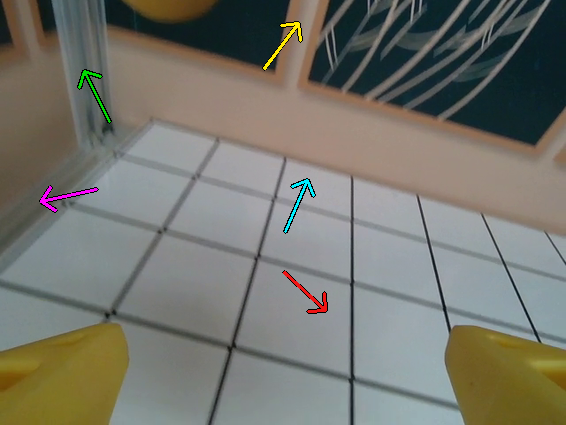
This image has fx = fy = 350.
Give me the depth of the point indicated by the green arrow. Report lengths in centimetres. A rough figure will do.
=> 44 cm
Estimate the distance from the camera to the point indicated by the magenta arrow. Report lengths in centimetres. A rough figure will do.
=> 36 cm
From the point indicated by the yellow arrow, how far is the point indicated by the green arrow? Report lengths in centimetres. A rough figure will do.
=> 28 cm
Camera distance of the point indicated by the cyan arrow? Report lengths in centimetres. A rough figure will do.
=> 48 cm
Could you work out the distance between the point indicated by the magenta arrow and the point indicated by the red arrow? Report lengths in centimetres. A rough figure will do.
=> 31 cm
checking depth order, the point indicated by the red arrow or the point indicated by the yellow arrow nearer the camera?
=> The point indicated by the red arrow
